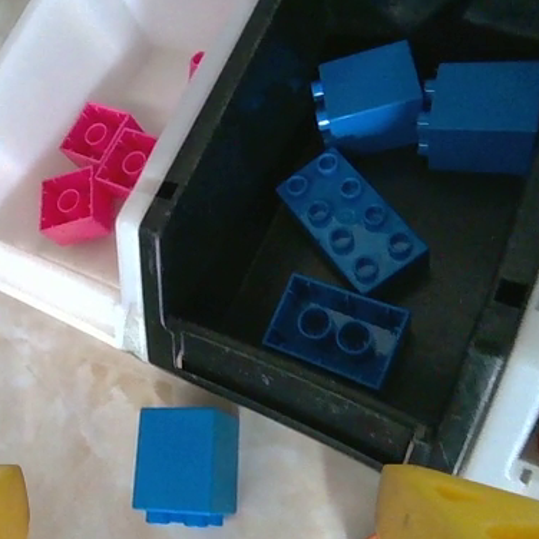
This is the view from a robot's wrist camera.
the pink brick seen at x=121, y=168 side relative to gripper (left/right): Left.
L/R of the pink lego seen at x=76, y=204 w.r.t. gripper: Left.
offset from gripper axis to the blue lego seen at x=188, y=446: 0.2 inches to the left, 3.0 inches down.
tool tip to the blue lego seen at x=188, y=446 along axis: 3.8 inches.
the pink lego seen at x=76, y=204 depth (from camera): 11.3 inches.
